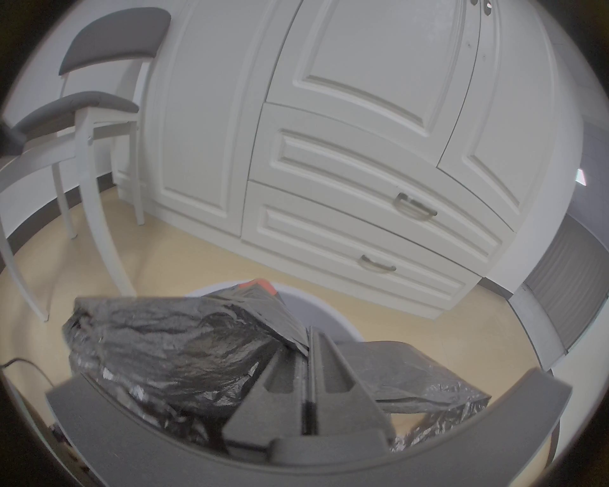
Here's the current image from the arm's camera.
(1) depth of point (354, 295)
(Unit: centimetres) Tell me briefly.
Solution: Point (354, 295) sits 52.7 centimetres from the camera.
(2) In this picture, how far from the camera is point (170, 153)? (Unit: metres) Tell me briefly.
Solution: The camera is separated from point (170, 153) by 0.371 metres.
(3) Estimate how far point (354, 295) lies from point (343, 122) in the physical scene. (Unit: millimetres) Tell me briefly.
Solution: Measured point to point, point (343, 122) and point (354, 295) are 492 millimetres apart.
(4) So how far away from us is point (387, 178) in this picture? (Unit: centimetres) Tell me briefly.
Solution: The estimated depth of point (387, 178) from the camera is 31.7 centimetres.
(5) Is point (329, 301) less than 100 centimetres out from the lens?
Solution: Yes
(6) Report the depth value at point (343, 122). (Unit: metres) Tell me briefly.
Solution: Looking through the camera, point (343, 122) is about 0.279 metres away.
